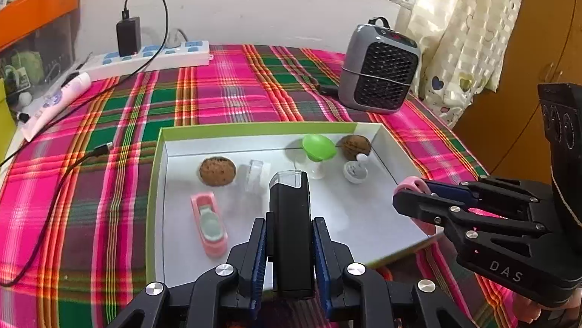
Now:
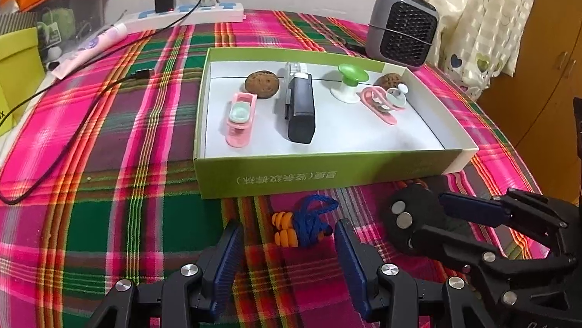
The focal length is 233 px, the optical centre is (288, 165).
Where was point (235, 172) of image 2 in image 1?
hidden
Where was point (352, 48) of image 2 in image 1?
[325, 93]
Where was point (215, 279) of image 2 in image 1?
on the gripper
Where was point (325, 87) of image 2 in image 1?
[289, 159]
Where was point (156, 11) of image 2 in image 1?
[120, 54]
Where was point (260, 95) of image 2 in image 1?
[214, 185]
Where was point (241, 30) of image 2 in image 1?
[206, 78]
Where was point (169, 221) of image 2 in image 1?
out of view
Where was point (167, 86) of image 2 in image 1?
[125, 167]
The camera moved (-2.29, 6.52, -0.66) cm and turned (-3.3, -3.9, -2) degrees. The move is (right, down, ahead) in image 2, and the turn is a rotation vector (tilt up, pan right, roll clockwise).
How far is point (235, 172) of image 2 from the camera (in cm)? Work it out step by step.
Same point in image 1: hidden, so can't triangulate
Depth ≈ 11.8 cm
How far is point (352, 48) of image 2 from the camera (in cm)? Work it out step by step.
Same point in image 1: (325, 93)
Lens distortion: too large to triangulate
Depth ≈ 35.0 cm
